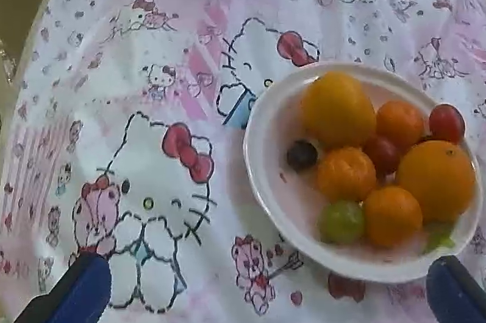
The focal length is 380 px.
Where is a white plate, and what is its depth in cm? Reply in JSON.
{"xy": [265, 179], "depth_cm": 25.9}
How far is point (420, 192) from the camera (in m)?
0.253
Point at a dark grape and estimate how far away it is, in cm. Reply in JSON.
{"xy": [301, 154], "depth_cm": 28.1}
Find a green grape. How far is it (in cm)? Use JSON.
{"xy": [341, 219], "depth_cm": 24.3}
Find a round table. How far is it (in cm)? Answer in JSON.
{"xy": [142, 63], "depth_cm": 28.8}
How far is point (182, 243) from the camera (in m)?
0.228
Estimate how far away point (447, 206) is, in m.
0.247
